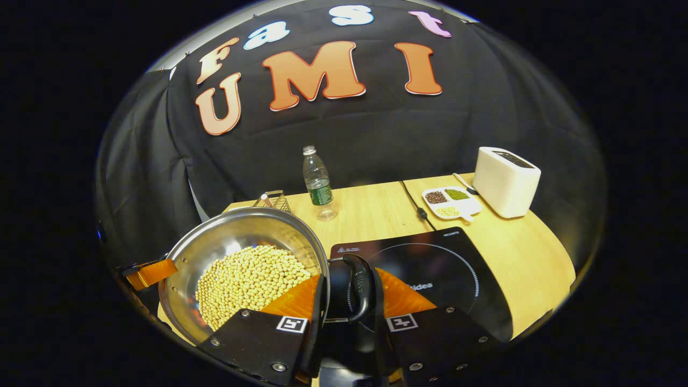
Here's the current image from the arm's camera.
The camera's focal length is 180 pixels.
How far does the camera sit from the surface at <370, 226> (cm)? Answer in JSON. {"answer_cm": 44.6}
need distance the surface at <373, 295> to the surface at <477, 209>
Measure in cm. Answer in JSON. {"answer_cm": 44.1}
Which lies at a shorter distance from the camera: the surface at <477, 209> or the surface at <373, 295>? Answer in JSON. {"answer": "surface at <373, 295>"}
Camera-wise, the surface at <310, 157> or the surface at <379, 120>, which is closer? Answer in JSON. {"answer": "surface at <310, 157>"}
